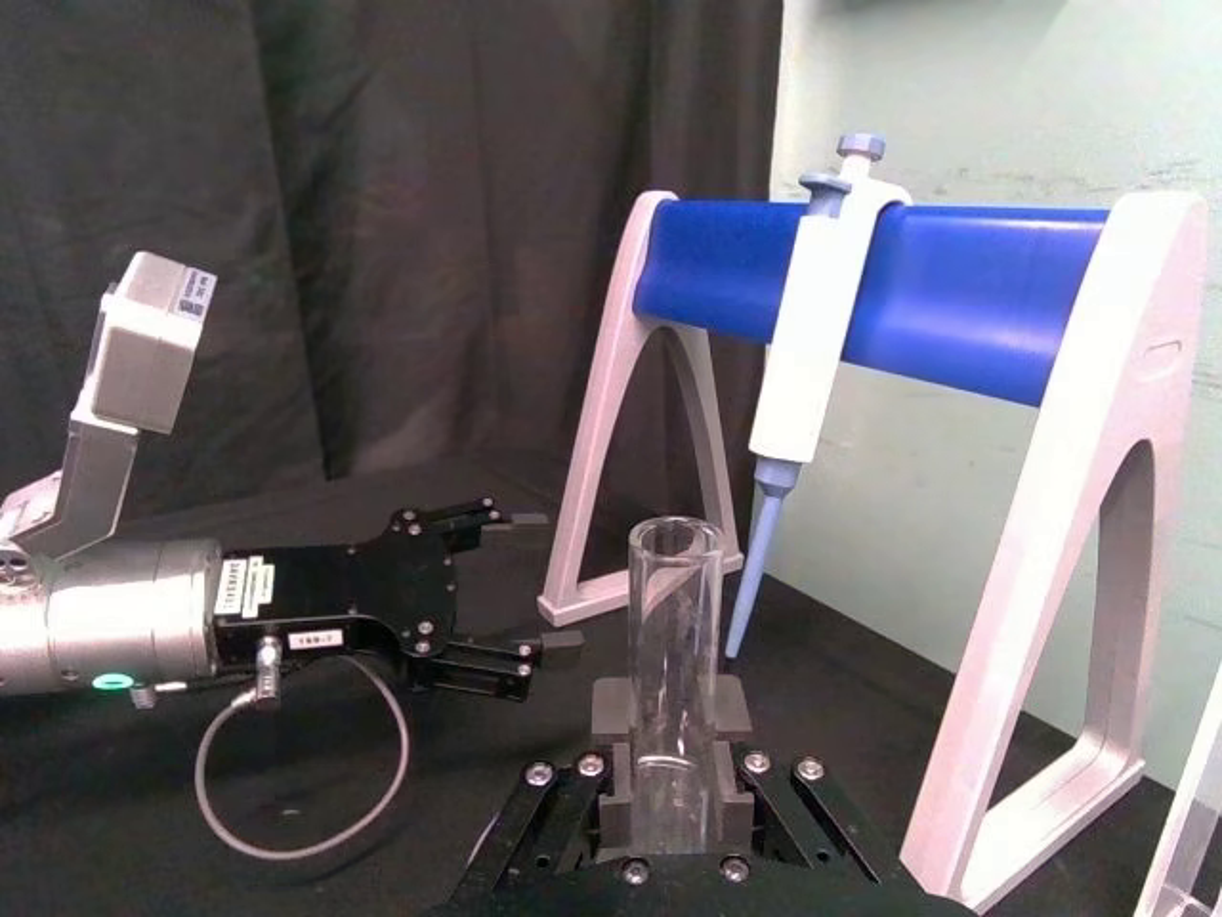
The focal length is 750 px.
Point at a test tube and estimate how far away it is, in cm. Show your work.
Location: (684, 593)
Edges: (632, 684), (715, 684)
Size in the image = 715 - 632 = 83 px
True size ≈ 1.6 cm
Distance from the camera = focal length · true size / size in the image = 750 · 1.6 / 83 = 14.5 cm
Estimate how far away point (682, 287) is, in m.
0.423
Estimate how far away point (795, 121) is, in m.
0.813
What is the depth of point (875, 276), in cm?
31.8
